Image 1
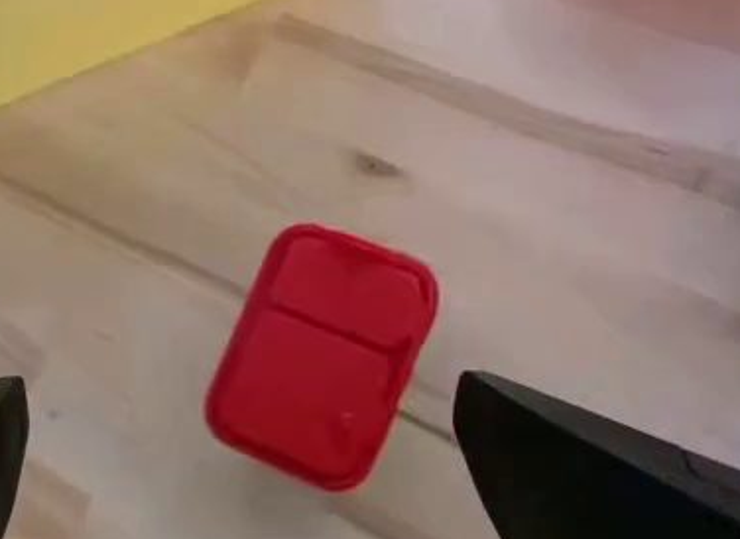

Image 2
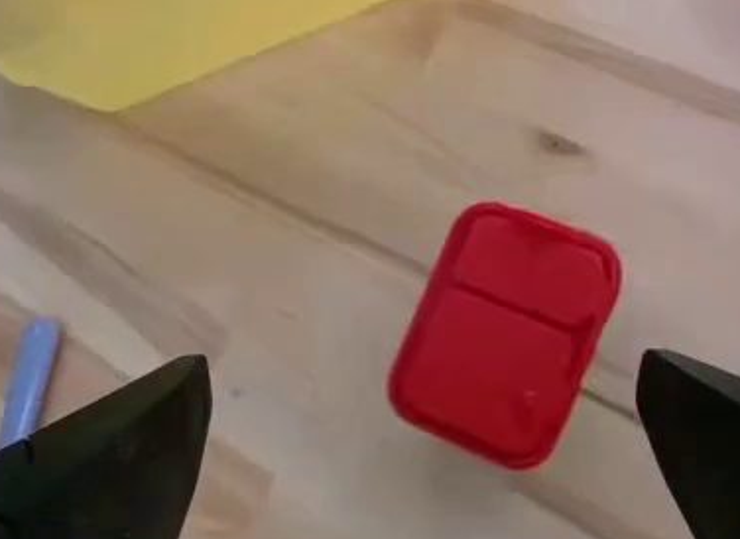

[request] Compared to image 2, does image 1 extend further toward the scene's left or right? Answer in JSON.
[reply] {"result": "right"}
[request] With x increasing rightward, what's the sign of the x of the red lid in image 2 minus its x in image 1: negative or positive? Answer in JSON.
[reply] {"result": "positive"}
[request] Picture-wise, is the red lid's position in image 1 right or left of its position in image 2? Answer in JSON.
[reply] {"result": "left"}
